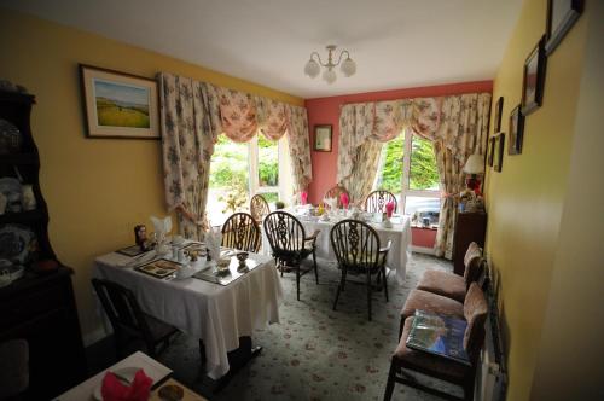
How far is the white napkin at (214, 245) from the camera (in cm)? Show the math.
Edges: (213, 228), (212, 260)
Real size: about 24.4 cm
Apparent size = sqrt((213 - 212)^2 + (260 - 228)^2) = 32 px
Focal length: about 260 px
Distance from the camera = focal length * real size / apparent size = 260 * 24.4 / 32 = 198.2 cm
